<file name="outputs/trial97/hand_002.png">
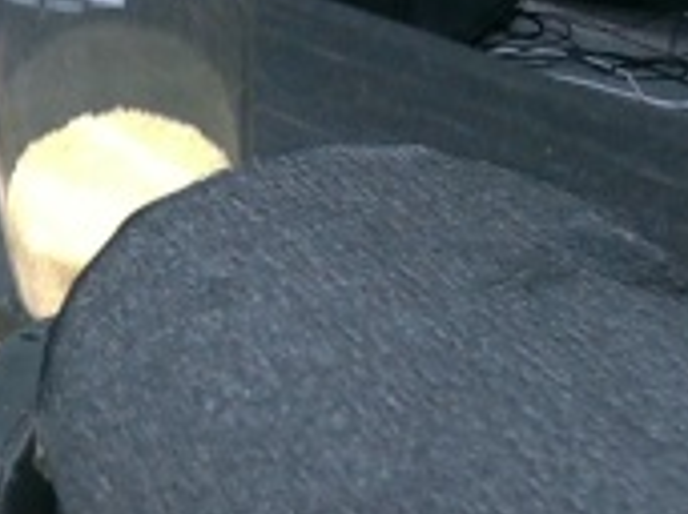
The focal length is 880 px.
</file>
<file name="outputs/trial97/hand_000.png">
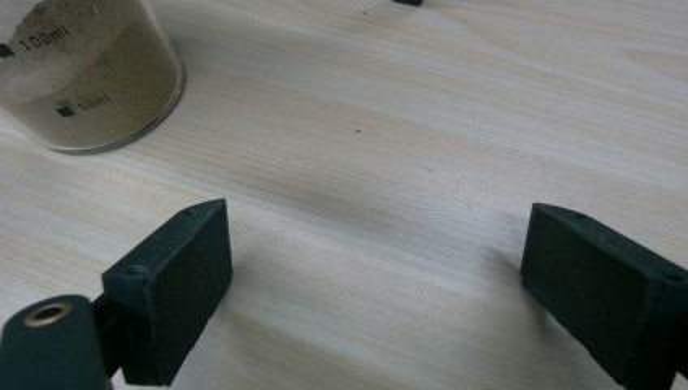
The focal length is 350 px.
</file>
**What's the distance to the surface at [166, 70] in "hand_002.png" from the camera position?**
158 mm

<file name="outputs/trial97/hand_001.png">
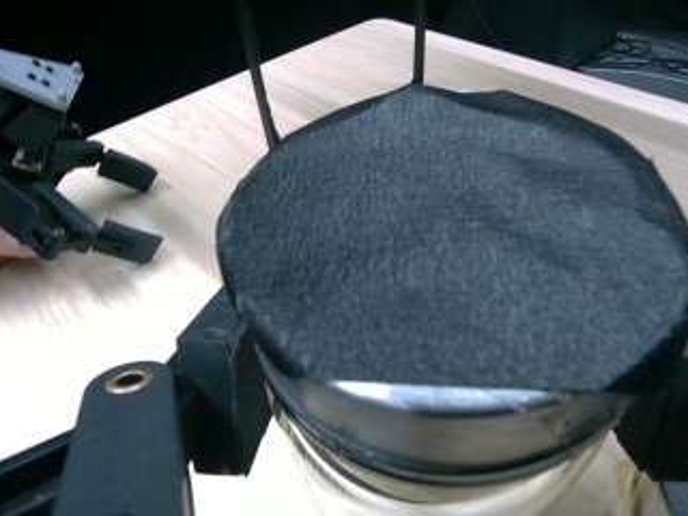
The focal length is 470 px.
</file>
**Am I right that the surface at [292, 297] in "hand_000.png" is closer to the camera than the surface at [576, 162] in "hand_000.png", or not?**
yep

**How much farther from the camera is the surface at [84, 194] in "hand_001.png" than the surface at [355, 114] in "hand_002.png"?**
136 mm

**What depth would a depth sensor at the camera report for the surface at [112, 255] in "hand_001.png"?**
330 mm

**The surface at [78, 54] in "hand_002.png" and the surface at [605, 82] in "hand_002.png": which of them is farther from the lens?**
the surface at [605, 82] in "hand_002.png"

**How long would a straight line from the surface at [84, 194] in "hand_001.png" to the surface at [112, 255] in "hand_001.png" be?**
125 mm

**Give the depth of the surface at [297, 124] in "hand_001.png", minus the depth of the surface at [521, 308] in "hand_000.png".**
379 mm

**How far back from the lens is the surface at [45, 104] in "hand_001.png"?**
286 mm

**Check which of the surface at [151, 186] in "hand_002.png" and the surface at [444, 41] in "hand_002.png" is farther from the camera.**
the surface at [444, 41] in "hand_002.png"

